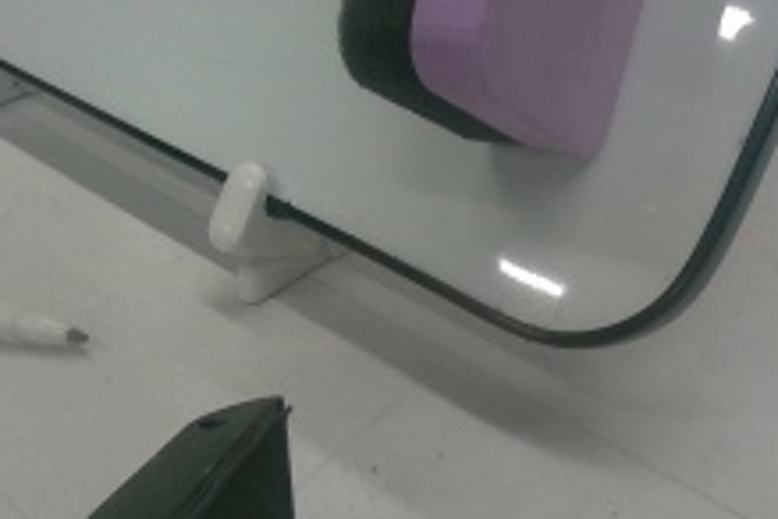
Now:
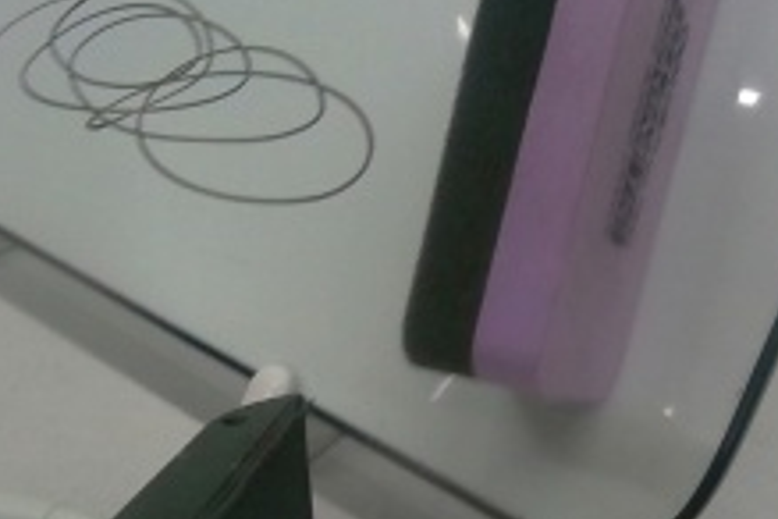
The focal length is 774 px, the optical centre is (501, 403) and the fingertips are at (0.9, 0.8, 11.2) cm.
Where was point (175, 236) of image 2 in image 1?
[154, 42]
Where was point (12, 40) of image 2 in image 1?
out of view
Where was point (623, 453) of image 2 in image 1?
[611, 227]
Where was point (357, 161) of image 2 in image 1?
out of view
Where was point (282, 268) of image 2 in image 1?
[255, 62]
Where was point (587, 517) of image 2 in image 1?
[569, 298]
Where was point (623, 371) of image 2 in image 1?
[610, 133]
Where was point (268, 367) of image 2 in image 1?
[241, 167]
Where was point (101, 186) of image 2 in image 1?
[87, 0]
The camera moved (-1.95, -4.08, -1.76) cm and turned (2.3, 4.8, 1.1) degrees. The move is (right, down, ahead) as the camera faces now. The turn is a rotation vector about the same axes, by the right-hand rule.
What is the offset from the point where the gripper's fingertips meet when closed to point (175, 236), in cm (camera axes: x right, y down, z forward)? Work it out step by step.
Match in image 1: (154, 42)
Lens distortion: small
Without the rotation = (154, 42) rotated by (-2.3, -4.8, -1.1) degrees = (73, 72)
Shift in y = 72 - 236 = -164 px
Pixels from centre = 72 - 403 = -331 px
Depth = (focal length × move down - pixels from centre × move ahead) / shift = (774 × (-4.08) - (-331) × (-1.76)) / (-164) = (-3157.92 - 582.56) / (-164) = -3740.48 / (-164) = 22.8 cm
Right of the camera = (x - centre x) × depth / focal length = (175 - 501) × 22.8 / 774 = -9.6 cm
Down from the camera = (y - centre y) × depth / focal length = (236 - 403) × 22.8 / 774 = -4.9 cm
From the fingertips = (right, down, depth) - fingertips = (-9.6, -4.9, 22.8) - (0.9, 0.8, 11.2) = (-10.5, -5.7, 11.6) cm
Between the fingers? no
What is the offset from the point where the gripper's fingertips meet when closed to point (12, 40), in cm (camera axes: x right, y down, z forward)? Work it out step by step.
Match in image 1: out of view, so can't triangulate
Depth by eye ≈ 25.7 cm
Right of the camera ≈ -16.4 cm
Down from the camera ≈ -12.2 cm
From the fingertips = (right, down, depth) - fingertips = (-16.4, -12.2, 25.7) - (0.9, 0.8, 11.2) = (-17.3, -13.0, 14.5) cm
Between the fingers? no
